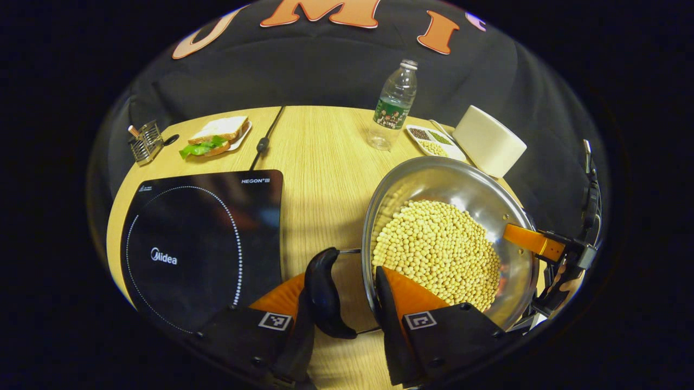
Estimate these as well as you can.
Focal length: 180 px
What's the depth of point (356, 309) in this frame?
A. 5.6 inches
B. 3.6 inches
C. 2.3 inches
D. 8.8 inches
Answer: A
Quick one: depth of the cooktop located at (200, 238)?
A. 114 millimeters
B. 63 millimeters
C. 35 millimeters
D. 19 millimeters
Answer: A
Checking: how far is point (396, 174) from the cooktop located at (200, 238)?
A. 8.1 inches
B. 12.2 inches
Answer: A
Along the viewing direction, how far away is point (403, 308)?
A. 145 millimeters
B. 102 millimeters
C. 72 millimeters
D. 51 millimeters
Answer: C
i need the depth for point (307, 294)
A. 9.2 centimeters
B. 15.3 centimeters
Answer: A
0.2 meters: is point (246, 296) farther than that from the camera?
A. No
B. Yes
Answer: A
